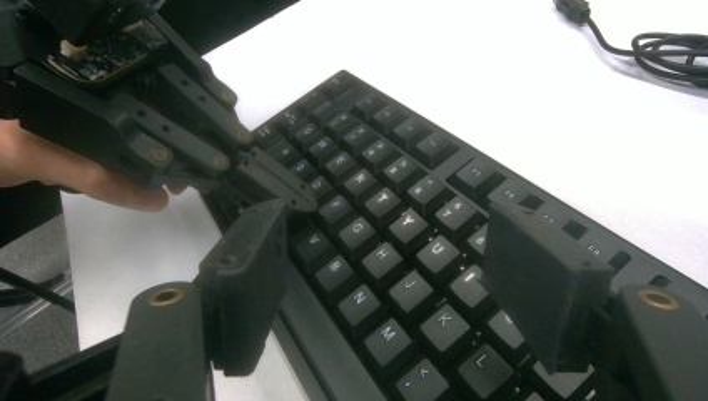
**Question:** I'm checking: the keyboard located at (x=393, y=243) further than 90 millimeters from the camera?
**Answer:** yep

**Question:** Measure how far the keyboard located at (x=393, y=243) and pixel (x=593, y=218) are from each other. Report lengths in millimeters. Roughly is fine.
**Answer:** roughly 92 millimeters

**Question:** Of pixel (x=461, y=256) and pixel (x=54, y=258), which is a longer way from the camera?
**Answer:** pixel (x=54, y=258)

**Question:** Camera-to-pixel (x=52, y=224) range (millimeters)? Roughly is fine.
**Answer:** roughly 1324 millimeters

